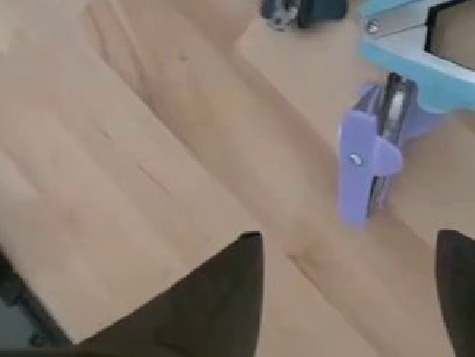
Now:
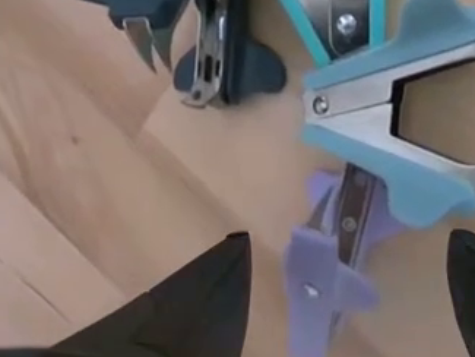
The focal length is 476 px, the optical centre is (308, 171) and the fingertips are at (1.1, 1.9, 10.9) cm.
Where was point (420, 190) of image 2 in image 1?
[442, 91]
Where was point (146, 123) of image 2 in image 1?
[236, 46]
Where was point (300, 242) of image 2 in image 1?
[349, 120]
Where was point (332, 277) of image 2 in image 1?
[371, 146]
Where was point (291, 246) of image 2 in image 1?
[344, 129]
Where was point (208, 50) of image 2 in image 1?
out of view
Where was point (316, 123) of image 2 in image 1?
[368, 42]
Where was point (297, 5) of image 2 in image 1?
out of view
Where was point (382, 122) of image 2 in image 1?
[418, 40]
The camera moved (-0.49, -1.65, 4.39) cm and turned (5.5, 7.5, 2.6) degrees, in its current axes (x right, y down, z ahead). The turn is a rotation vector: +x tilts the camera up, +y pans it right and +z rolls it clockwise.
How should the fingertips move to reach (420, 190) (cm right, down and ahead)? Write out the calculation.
Same point in image 1: (442, 91)
Lens distortion: small
Without the rotation = (442, 91) rotated by (-5.5, -7.5, -2.6) degrees = (373, 135)
Disparity in y = 135 - 190 = -55 px
Pixels from centre = 135 - 171 = -36 px
Depth = (focal length * move down - pixels from centre * move ahead) / disparity = (476 * (-1.65) - (-36) * 4.39) / (-55) = (-785.4 - (-158.04)) / (-55) = -627.36 / (-55) = 11.4 cm
Right of the camera = (x - centre x) * depth / focal length = (420 - 308) * 11.4 / 476 = 2.7 cm
Down from the camera = (y - centre y) * depth / focal length = (190 - 171) * 11.4 / 476 = 0.5 cm
From the fingertips = (right, down, depth) - fingertips = (2.7, 0.5, 11.4) - (1.1, 1.9, 10.9) = (1.6, -1.4, 0.5) cm
Would the fingertips close on that exact spot? maybe
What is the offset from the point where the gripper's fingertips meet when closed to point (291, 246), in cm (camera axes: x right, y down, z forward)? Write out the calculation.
Same point in image 1: (344, 129)
Lens distortion: small
Without the rotation = (344, 129) rotated by (-5.5, -7.5, -2.6) degrees = (281, 175)
Disparity in y = 175 - 246 = -71 px
Pixels from centre = 175 - 171 = 4 px
Depth = (focal length * move down - pixels from centre * move ahead) / disparity = (476 * (-1.65) - 4 * 4.39) / (-71) = (-785.4 - 17.56) / (-71) = -802.96 / (-71) = 11.3 cm
Right of the camera = (x - centre x) * depth / focal length = (291 - 308) * 11.3 / 476 = -0.4 cm
Down from the camera = (y - centre y) * depth / focal length = (246 - 171) * 11.3 / 476 = 1.8 cm
From the fingertips = (right, down, depth) - fingertips = (-0.4, 1.8, 11.3) - (1.1, 1.9, 10.9) = (-1.5, -0.1, 0.4) cm
Would the fingertips close on that exact spot? yes
